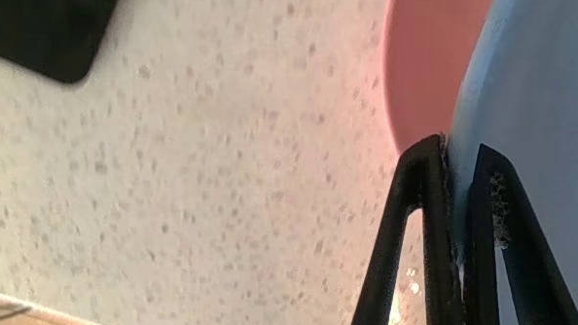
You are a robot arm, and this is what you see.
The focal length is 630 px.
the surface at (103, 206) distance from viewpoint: 27 centimeters
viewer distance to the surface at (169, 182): 26 centimeters
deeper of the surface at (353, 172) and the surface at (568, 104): The surface at (353, 172)
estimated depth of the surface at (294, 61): 25 centimeters
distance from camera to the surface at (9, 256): 27 centimeters
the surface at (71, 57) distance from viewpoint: 24 centimeters
